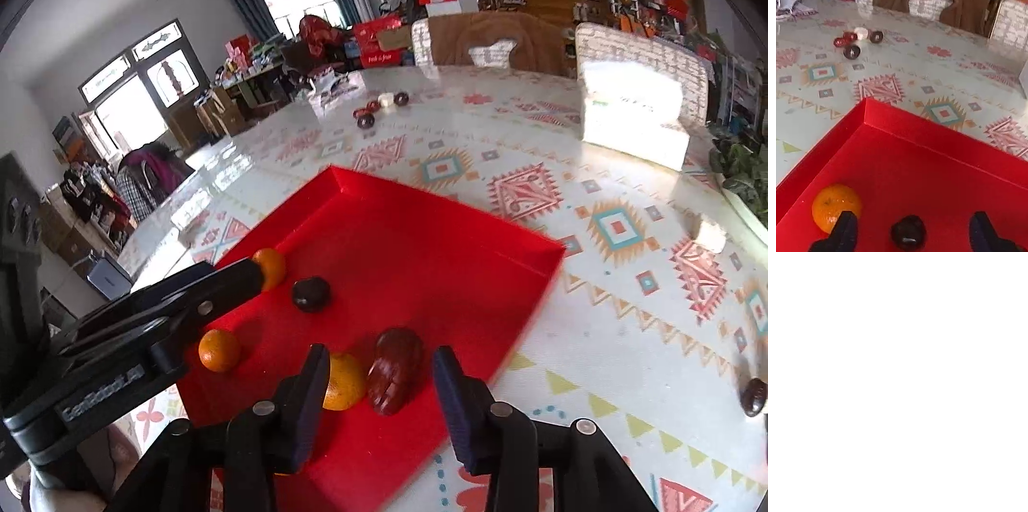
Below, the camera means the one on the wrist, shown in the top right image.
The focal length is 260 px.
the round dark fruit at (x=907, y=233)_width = 1.0 in
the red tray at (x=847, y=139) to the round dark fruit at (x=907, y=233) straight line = 4.8 in
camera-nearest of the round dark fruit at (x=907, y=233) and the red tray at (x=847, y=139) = the round dark fruit
